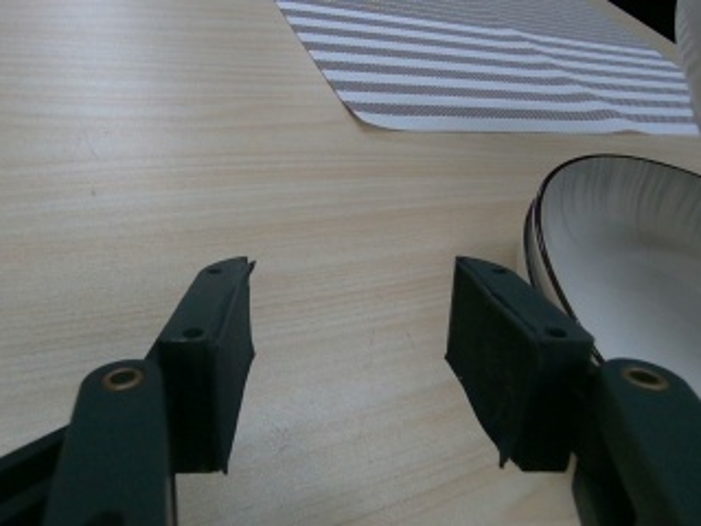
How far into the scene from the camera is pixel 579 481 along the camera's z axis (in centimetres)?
7.3

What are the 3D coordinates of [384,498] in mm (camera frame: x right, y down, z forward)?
(9, 65, 132)

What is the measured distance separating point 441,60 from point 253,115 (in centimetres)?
17.6

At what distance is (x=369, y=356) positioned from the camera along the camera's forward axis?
161 mm

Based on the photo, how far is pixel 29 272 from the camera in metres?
0.138

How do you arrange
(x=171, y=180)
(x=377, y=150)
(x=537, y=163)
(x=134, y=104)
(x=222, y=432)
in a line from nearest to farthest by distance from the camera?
(x=222, y=432)
(x=171, y=180)
(x=134, y=104)
(x=377, y=150)
(x=537, y=163)

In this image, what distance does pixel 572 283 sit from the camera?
204mm

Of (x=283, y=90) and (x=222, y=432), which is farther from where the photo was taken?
(x=283, y=90)

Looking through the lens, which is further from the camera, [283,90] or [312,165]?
[283,90]

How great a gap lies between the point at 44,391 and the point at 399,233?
0.471 feet

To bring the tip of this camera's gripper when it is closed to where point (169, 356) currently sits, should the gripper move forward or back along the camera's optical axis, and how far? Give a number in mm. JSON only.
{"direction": "back", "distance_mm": 44}

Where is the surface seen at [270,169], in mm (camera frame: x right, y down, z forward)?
(-36, -41, 208)

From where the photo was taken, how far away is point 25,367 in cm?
12.0

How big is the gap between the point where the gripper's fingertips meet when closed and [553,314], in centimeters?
4.6

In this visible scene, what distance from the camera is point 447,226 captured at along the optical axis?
0.731 ft

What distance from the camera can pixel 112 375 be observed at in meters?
0.065

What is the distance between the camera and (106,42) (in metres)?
0.230

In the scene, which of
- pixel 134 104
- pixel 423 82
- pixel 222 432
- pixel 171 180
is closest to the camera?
pixel 222 432

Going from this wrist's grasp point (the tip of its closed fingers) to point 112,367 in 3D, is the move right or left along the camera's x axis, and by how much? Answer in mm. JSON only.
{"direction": "left", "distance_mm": 36}

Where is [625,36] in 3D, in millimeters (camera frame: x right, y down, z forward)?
(307, -254, 552)

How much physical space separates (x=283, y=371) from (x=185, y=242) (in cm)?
5.9

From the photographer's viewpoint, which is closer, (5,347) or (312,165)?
(5,347)

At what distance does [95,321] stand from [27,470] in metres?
0.086

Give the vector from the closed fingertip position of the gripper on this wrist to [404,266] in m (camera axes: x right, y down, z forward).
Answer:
(0.020, -0.005, 0.083)

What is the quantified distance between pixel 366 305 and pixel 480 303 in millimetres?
88

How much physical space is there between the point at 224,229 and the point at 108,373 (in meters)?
0.115

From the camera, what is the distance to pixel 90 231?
0.155 meters
